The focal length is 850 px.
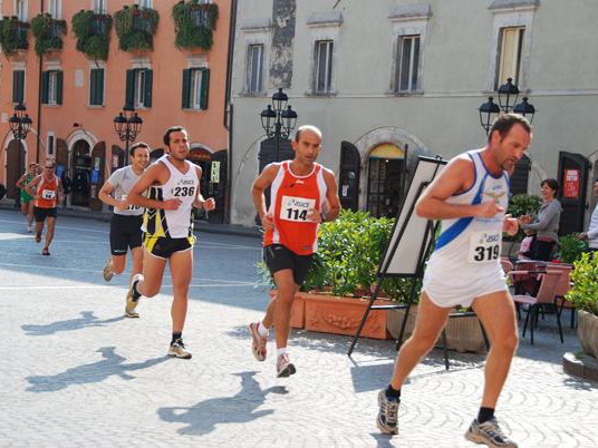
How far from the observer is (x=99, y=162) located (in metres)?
36.5

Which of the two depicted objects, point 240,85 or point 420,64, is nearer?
point 420,64

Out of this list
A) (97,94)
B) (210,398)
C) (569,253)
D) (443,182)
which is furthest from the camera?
(97,94)

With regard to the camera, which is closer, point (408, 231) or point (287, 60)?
point (408, 231)

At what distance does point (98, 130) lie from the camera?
120ft

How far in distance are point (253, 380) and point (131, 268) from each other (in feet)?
28.0

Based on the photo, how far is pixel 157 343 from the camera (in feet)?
25.4

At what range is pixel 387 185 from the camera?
26890 millimetres

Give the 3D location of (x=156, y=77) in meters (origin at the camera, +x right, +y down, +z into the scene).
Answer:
(-5.65, -5.83, 33.78)

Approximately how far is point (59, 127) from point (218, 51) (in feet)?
36.3

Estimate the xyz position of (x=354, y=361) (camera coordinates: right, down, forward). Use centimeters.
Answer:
(48, 119, 736)

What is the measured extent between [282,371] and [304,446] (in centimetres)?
151

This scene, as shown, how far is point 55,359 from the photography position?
683 cm

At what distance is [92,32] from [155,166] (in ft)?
102

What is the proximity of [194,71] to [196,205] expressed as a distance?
25.5m

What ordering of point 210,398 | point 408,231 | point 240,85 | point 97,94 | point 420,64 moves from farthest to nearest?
point 97,94 > point 240,85 > point 420,64 > point 408,231 > point 210,398

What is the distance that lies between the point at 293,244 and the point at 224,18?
25784 mm

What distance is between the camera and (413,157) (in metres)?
7.39

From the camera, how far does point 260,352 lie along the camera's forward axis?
6748 millimetres

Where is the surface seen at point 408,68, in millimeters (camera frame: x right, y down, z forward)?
(3311, -4689, 25658)

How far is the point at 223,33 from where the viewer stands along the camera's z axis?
31080 millimetres

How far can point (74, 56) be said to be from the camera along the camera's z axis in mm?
37979

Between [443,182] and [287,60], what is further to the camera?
[287,60]
